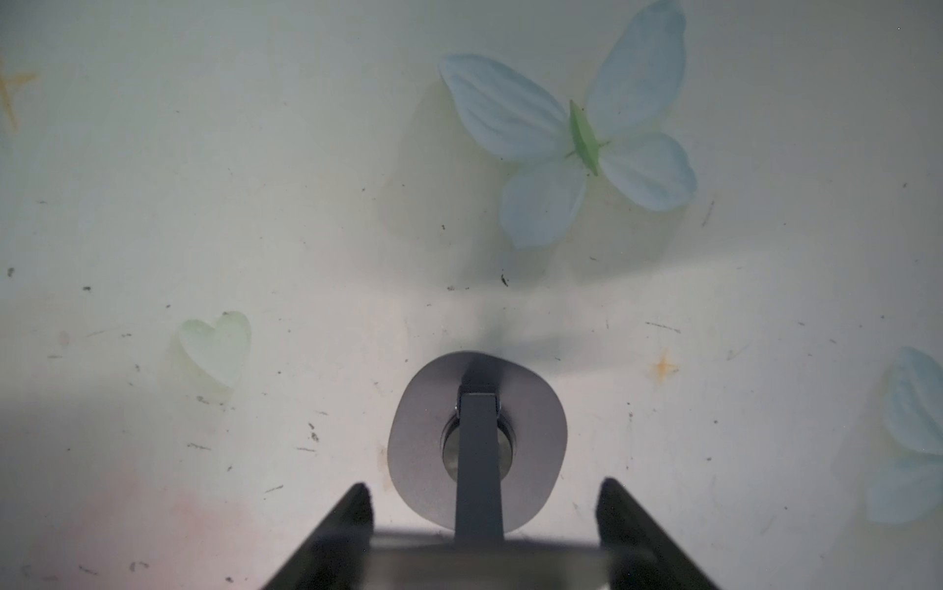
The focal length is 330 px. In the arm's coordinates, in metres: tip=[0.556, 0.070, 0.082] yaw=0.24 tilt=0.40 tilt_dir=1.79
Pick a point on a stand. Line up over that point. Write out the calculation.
Stand: pixel (418, 449)
Where the gripper would land: (477, 477)
Offset right in the picture ≈ -0.028 m
Offset up in the picture ≈ -0.017 m (as if seen from straight overhead; perspective puts the point's pixel above the landing spot)
Picture right, in the arm's axes = (cos(yaw), sin(yaw)) = (cos(0.24), sin(0.24)) = (0.971, 0.238)
Picture up, in the arm's axes = (-sin(yaw), cos(yaw)) = (-0.238, 0.971)
Move = offset right × picture right + offset up × picture up = -0.028 × (0.971, 0.238) + (-0.017) × (-0.238, 0.971) = (-0.023, -0.023) m
New position = tip + move = (0.556, 0.070) + (-0.023, -0.023) = (0.533, 0.047) m
Length of the move = √((-0.023)² + (-0.023)²) = 0.033 m
Already lined up (within 0.02 m)? 0.033 ≥ 0.02, so no
